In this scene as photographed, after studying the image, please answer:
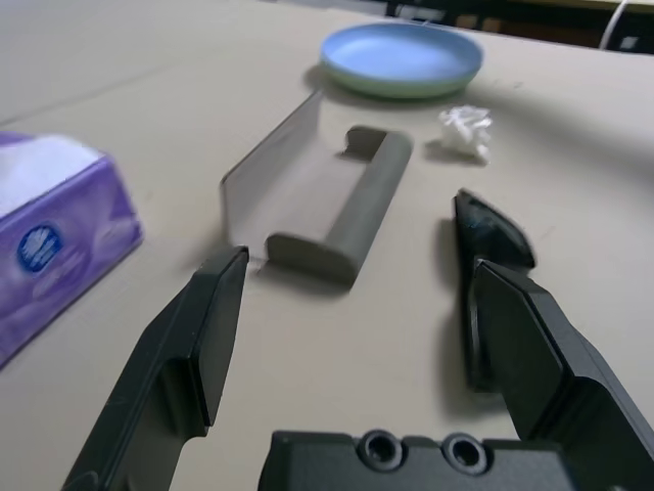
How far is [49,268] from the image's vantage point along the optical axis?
20.2 cm

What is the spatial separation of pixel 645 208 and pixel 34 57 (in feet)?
2.330

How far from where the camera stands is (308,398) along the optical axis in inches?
7.32

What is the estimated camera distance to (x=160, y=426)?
7.6 centimetres

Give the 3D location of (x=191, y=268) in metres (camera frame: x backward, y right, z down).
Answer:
(-0.248, -0.083, 0.013)

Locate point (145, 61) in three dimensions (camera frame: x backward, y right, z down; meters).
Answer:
(-0.531, -0.240, -0.248)

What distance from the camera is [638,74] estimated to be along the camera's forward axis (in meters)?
0.531

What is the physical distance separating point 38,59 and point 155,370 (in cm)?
62.9

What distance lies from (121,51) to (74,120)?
0.220 metres

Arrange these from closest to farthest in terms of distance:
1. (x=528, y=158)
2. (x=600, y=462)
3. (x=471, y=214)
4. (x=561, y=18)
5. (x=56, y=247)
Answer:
1. (x=600, y=462)
2. (x=56, y=247)
3. (x=471, y=214)
4. (x=528, y=158)
5. (x=561, y=18)

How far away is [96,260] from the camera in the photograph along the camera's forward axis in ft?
0.754

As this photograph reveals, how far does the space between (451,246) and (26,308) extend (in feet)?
0.800

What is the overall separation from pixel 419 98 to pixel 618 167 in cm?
21.1

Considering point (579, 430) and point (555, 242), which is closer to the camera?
point (579, 430)

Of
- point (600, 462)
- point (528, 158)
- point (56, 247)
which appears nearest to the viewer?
point (600, 462)

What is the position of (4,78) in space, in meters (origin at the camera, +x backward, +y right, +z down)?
(-0.475, -0.383, -0.202)

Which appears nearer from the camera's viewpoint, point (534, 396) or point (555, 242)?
point (534, 396)

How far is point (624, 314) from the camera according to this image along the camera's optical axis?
22.7 centimetres

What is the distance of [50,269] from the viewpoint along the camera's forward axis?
203mm

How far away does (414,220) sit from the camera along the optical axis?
0.289 m

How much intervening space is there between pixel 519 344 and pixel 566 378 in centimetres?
1.9

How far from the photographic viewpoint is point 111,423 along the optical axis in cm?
6.6

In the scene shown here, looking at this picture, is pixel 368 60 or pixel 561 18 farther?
pixel 561 18
